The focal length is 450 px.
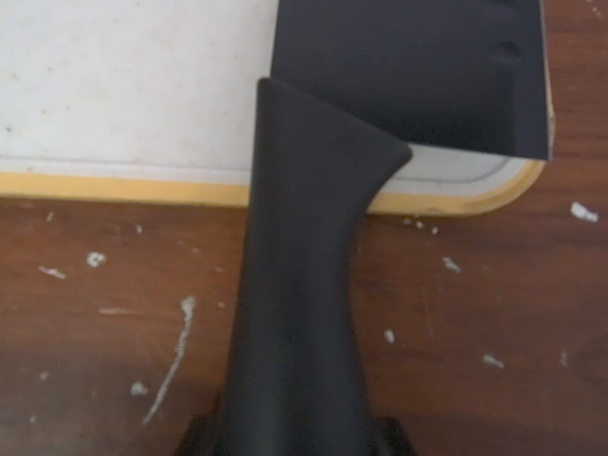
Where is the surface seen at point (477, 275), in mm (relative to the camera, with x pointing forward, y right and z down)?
(122, 44, 11)

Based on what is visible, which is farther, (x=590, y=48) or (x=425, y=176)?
(x=590, y=48)

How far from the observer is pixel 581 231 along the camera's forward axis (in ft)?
0.423

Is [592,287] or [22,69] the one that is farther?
[592,287]

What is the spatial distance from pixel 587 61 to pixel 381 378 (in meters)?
0.107

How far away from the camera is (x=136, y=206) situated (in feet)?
0.361

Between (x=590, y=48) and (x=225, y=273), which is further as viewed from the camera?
(x=590, y=48)

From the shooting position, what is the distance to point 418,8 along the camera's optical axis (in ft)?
0.397

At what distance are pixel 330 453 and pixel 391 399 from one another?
0.040 meters

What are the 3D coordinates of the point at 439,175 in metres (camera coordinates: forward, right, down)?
(0.119, 0.035, -0.013)

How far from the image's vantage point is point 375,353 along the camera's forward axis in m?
0.115

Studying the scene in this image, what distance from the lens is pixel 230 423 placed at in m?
0.081

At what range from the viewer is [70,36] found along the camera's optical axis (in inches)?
4.33

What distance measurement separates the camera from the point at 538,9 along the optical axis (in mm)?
127

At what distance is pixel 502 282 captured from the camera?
0.123 metres

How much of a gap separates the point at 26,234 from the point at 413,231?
0.097 metres

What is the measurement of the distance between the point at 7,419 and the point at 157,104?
0.076 meters

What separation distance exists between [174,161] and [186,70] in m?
0.024

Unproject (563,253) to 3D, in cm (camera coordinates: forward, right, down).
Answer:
(12.7, 6.9, 0.5)

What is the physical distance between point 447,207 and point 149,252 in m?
0.076

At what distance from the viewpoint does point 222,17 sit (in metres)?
0.118
